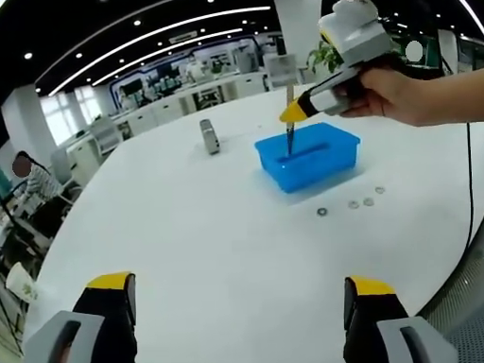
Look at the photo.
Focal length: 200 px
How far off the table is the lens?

The camera is at 20.8 centimeters.

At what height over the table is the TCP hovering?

The drop is 9.7 centimeters.

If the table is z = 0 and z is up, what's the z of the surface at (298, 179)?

It's 2.3 centimeters up.

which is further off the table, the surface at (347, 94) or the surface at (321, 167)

It's the surface at (347, 94).

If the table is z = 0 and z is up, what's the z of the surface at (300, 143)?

Its height is 2.2 centimeters.

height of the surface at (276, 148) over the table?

It's 2.9 centimeters up.

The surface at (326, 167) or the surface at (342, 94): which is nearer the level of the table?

It's the surface at (326, 167).

